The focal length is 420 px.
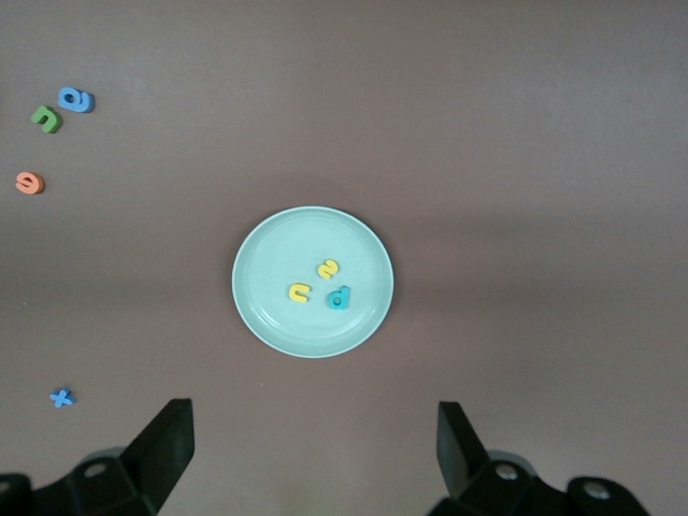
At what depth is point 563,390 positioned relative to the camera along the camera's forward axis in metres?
0.593

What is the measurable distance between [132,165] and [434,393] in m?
0.497

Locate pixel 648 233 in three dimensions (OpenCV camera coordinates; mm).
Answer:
(390, -33, 532)

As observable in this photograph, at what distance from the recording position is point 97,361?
56.7cm

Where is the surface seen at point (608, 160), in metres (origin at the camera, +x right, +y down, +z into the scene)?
(0.321, -0.121, 0.505)

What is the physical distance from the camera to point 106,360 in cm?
56.6

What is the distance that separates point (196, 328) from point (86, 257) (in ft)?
0.537

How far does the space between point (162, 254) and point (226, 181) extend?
0.127m

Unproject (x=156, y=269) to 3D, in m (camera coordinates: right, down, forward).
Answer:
(-0.244, 0.012, 0.532)

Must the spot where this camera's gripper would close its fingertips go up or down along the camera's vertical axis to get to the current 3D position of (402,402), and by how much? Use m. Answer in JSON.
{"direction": "down", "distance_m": 0.144}

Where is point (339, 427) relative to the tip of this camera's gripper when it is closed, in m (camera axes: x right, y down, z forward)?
(0.000, 0.184, 0.439)

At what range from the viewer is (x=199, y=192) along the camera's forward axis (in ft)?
1.661

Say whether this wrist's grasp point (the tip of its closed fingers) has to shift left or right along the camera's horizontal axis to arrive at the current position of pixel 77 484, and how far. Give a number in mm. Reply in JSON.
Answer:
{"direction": "left", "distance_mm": 53}

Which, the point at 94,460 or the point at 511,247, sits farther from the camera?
the point at 511,247

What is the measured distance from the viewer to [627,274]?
0.547 meters

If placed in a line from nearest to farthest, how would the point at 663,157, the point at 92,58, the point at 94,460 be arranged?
the point at 94,460, the point at 92,58, the point at 663,157

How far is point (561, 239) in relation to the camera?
1.744 feet

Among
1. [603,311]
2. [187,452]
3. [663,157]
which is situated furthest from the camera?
[603,311]

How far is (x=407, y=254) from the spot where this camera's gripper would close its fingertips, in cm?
38.5

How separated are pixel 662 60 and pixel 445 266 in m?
0.341

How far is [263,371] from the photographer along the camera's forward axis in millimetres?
575

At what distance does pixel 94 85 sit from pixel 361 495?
66.4 centimetres

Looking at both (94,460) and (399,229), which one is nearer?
(94,460)

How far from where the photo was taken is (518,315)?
1.835 ft

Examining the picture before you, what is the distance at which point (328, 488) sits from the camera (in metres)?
0.633

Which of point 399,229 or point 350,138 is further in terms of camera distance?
point 399,229

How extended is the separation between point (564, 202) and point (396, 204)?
0.213 metres
